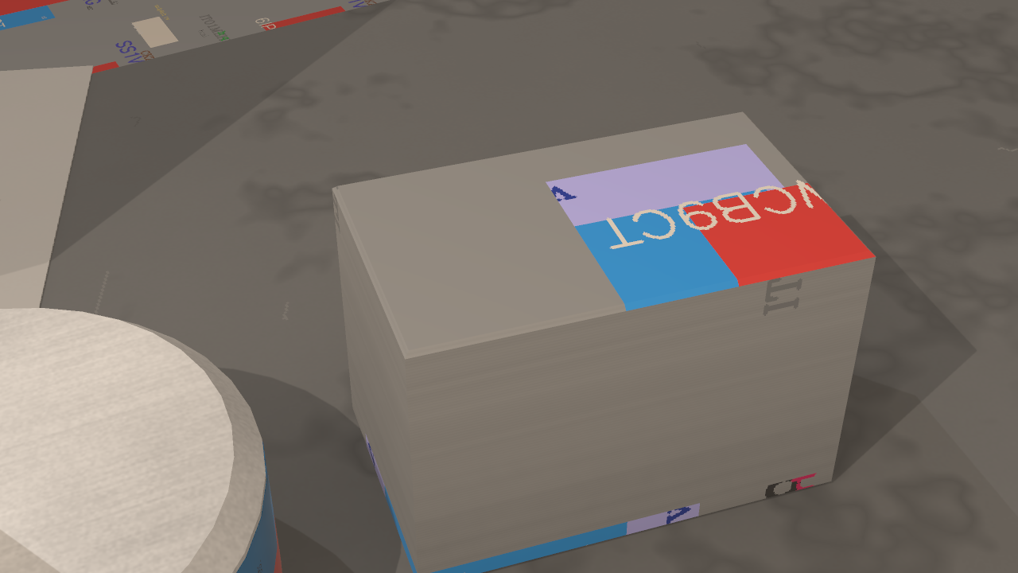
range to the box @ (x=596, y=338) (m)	0.204
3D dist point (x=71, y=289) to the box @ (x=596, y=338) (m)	0.132
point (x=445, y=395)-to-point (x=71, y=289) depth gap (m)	0.086
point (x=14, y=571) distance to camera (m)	0.182
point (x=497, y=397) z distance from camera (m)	0.204
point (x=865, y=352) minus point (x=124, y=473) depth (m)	0.075
